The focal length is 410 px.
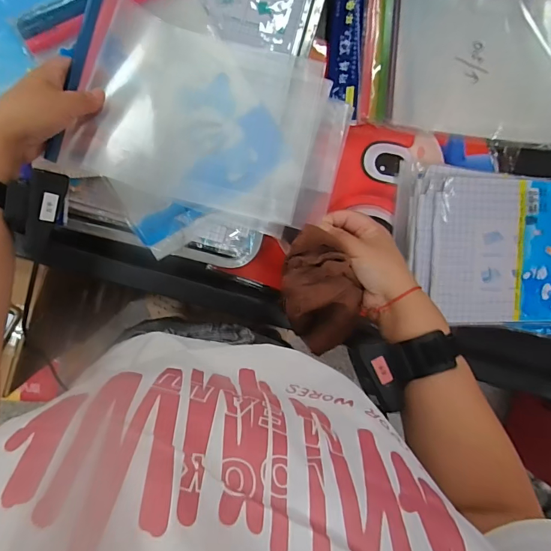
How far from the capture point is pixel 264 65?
0.46 meters

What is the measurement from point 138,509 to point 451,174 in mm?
521

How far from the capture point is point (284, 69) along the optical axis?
1.505 ft

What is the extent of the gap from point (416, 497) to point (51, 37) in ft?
1.67

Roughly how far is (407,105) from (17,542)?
57.7 cm

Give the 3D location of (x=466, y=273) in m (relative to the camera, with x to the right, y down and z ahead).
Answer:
(0.239, -0.003, 0.541)

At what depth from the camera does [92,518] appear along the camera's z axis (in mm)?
155

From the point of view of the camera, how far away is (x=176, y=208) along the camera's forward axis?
44.6cm

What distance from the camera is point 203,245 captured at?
1.512 ft

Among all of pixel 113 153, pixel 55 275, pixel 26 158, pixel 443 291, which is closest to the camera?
pixel 26 158

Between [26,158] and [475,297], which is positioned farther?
[475,297]

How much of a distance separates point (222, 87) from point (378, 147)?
21.5 centimetres

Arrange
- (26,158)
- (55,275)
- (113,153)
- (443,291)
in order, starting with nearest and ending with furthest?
(26,158), (113,153), (443,291), (55,275)

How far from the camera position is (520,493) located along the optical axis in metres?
0.34

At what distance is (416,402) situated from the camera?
1.291 feet

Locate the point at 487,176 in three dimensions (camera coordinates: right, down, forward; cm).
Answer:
(27.5, -13.1, 56.0)

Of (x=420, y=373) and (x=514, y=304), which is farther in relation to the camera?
(x=514, y=304)

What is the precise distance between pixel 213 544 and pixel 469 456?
0.27m

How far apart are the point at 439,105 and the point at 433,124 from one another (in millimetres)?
25

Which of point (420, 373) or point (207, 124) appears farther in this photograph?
point (207, 124)

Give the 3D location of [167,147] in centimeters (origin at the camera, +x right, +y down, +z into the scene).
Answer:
(-12.2, -14.4, 44.1)

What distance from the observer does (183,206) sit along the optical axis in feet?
1.47

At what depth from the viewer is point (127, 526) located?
0.516 ft
